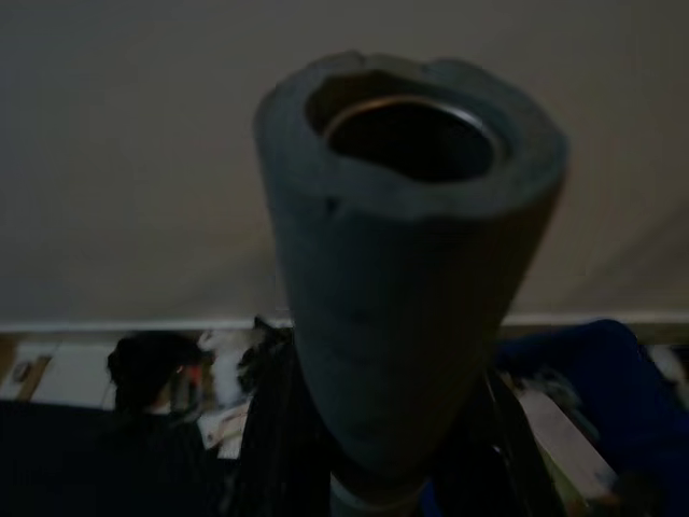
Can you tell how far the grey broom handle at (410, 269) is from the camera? 0.044 metres
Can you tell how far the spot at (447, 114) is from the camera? 0.061 metres
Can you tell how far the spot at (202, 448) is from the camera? 0.757 metres
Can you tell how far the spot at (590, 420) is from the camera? 0.669 metres
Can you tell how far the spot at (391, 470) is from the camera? 0.068 metres
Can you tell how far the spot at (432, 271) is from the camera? 0.045 metres
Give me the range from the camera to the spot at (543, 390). 0.669 metres
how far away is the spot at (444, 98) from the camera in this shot 0.061 metres
